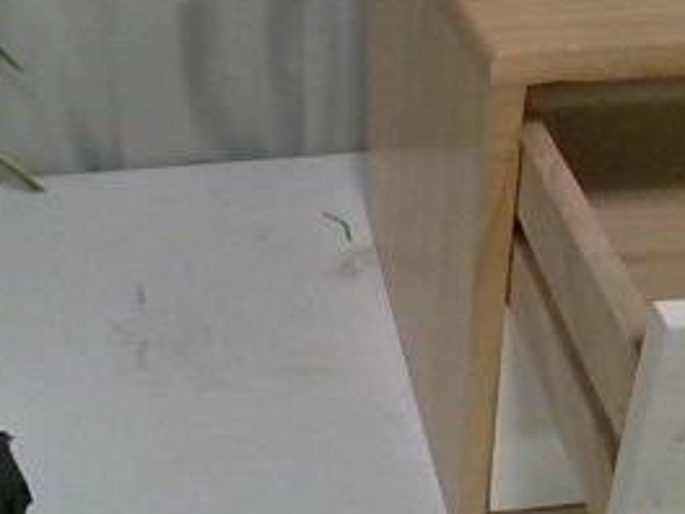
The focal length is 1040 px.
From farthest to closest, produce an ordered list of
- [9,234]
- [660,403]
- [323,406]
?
[9,234] → [323,406] → [660,403]

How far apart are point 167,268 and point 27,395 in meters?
0.114

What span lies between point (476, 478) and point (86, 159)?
0.362 m

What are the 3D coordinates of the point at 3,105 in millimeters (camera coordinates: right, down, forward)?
(-203, -91, 612)

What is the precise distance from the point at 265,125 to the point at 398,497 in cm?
29.2

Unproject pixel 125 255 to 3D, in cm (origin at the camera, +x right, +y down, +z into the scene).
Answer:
(-12.1, -0.1, 57.6)

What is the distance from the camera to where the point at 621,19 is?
31.0 cm

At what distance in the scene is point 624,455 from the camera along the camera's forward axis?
235 mm

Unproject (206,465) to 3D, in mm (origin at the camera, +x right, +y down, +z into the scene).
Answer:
(-58, 88, 444)

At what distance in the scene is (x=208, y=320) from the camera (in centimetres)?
52.8

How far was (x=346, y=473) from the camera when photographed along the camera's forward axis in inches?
17.35

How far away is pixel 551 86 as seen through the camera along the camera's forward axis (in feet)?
1.442

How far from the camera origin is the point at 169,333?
20.45 inches

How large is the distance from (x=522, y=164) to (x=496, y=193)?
12 mm

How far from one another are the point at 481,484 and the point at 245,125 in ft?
1.061

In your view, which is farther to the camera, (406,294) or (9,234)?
(9,234)

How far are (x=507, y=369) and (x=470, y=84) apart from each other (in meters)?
0.101

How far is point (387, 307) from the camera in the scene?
0.536 metres

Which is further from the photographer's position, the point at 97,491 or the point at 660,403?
the point at 97,491

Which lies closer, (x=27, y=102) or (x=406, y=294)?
(x=406, y=294)

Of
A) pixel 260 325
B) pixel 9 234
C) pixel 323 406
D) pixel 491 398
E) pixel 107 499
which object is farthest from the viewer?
pixel 9 234

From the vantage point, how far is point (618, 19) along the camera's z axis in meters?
0.310

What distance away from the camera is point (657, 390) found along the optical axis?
21.9 centimetres
